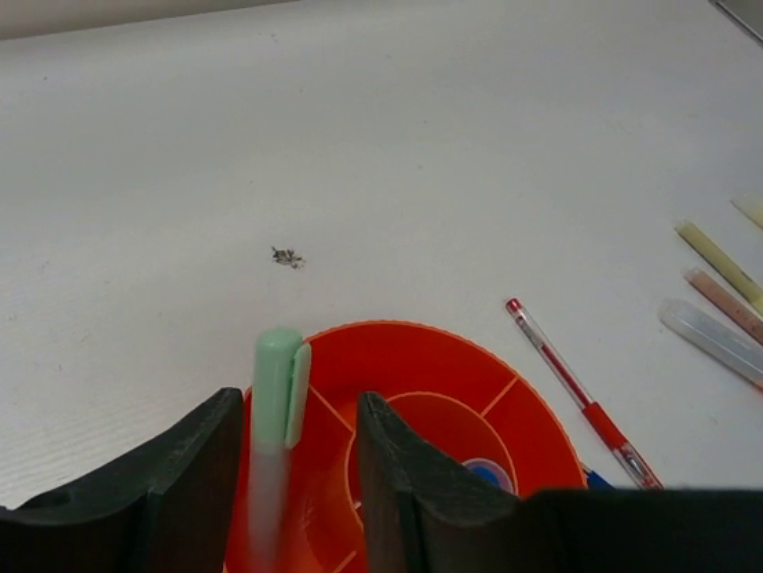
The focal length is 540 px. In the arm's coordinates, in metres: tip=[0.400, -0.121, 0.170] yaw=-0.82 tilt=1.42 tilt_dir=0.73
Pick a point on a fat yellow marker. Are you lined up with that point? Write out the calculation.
Fat yellow marker: at (740, 281)
Where the gripper would land if it went straight down: (259, 517)
Offset right in the image ≈ 0.351 m
Offset up in the image ≈ 0.184 m
Image right, in the arm's axes = (cos(yaw), sin(yaw)) = (cos(-0.82), sin(-0.82)) = (0.682, -0.731)
Image up, in the arm's axes = (-sin(yaw), cos(yaw)) = (0.731, 0.682)
Move = offset right × image right + offset up × image up = 0.351 × (0.682, -0.731) + 0.184 × (0.731, 0.682) = (0.374, -0.131) m
Goal = tip + move = (0.400, -0.121) + (0.374, -0.131) = (0.774, -0.252) m
Length of the move = √(0.374² + (-0.131)²) = 0.396 m
Lined up (within 0.02 m)? 0.396 ≥ 0.02, so no
